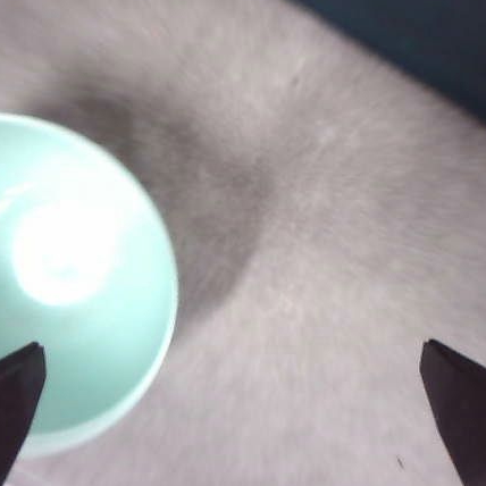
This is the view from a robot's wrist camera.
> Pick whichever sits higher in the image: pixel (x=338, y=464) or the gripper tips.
the gripper tips
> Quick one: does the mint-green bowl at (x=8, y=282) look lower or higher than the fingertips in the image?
higher
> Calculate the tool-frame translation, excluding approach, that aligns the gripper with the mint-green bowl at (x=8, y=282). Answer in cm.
left 9.9 centimeters and down 2.8 centimeters
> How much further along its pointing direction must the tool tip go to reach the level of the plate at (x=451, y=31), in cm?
11.4 centimeters
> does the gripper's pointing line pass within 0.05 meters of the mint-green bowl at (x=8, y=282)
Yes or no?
no
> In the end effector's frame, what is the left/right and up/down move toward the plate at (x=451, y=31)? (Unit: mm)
right 85 millimeters and up 74 millimeters
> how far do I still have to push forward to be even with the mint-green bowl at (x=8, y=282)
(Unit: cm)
9.7 centimeters
